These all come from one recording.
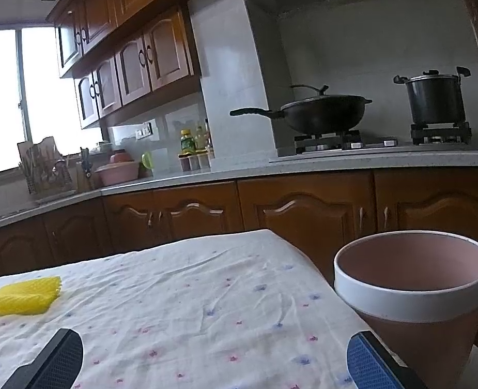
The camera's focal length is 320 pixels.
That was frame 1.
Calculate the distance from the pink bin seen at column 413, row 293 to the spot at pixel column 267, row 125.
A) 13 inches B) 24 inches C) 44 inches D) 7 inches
C) 44 inches
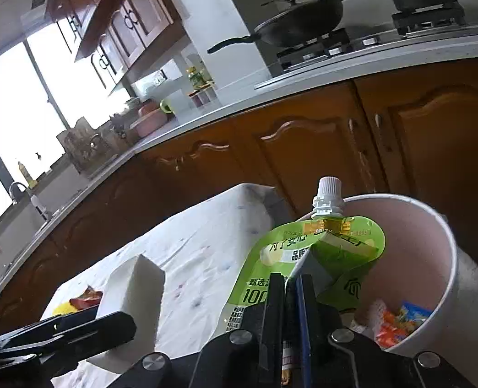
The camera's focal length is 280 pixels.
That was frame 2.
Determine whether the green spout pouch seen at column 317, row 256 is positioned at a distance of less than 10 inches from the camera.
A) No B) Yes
B) Yes
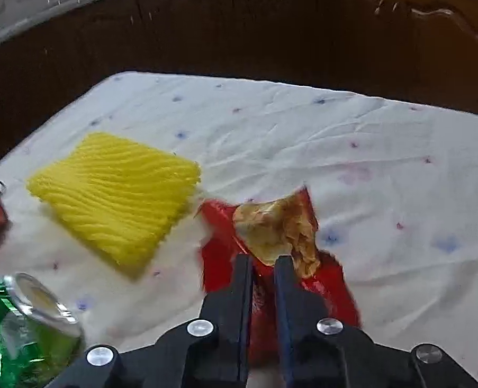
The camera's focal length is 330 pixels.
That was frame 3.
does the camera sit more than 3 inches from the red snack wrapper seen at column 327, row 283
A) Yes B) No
A) Yes
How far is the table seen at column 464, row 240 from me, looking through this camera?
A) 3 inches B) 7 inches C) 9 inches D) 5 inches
B) 7 inches
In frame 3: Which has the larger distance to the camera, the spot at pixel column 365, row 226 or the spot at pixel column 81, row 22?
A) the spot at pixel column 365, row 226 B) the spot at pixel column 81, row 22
B) the spot at pixel column 81, row 22
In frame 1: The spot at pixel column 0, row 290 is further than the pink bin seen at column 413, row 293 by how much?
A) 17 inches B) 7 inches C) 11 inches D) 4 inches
B) 7 inches
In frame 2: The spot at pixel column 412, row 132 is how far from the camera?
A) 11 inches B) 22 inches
B) 22 inches
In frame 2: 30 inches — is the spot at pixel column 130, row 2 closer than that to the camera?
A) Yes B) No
B) No
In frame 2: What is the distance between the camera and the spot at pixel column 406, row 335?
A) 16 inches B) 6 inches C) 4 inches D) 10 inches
D) 10 inches
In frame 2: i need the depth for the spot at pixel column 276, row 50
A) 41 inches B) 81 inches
A) 41 inches
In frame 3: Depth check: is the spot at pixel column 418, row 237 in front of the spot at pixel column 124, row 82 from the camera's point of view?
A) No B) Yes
B) Yes
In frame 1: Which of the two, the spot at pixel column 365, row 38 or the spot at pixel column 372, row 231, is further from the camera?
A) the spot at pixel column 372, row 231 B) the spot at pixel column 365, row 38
B) the spot at pixel column 365, row 38
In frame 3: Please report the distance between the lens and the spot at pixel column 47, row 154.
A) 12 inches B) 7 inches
A) 12 inches
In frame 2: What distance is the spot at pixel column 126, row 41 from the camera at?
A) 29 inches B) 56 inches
B) 56 inches
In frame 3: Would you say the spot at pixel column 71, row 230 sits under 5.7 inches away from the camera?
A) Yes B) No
B) No
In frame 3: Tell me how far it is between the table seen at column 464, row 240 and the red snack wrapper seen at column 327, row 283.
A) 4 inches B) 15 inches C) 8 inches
A) 4 inches
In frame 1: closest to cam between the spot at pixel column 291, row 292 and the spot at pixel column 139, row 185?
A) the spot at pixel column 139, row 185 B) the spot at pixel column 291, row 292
B) the spot at pixel column 291, row 292
